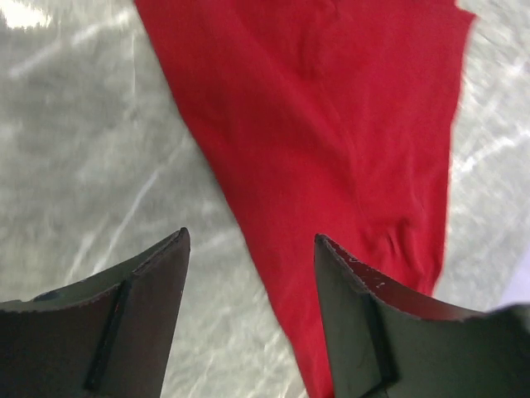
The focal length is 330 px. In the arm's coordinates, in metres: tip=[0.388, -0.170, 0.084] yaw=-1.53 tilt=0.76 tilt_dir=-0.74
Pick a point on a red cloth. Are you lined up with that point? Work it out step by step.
Red cloth: at (317, 104)
Where the gripper would land if lowered straight down: (192, 194)
Error right in the image: about 0.087 m
Error up in the image: about 0.052 m
Image right, in the arm's axes = (cos(yaw), sin(yaw)) = (cos(-1.53), sin(-1.53)) = (0.041, -0.999)
Image up, in the arm's axes = (-sin(yaw), cos(yaw)) = (0.999, 0.041)
Move = error right * image right + error up * image up = 0.087 * (0.041, -0.999) + 0.052 * (0.999, 0.041) = (0.056, -0.085) m
Goal = tip + move = (0.388, -0.170) + (0.056, -0.085) = (0.444, -0.255) m
Distance to move = sqrt(0.056^2 + (-0.085)^2) = 0.102 m
Lined up (within 0.02 m)? 0.102 >= 0.02, so no
